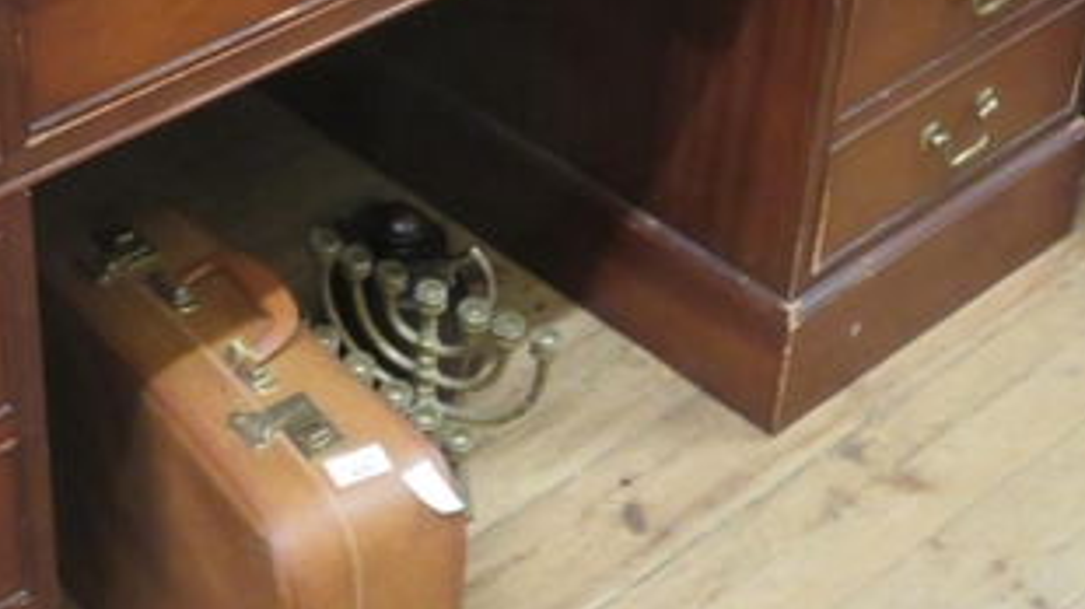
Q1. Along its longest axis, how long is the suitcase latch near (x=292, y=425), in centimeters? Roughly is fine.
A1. I'd guess 7 centimeters.

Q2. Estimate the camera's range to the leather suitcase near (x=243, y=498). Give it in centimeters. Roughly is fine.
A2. Maybe 208 centimeters.

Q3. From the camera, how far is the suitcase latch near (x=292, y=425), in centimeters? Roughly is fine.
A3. It's about 211 centimeters away.

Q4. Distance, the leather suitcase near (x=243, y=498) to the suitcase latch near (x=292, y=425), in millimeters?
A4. About 61 millimeters.

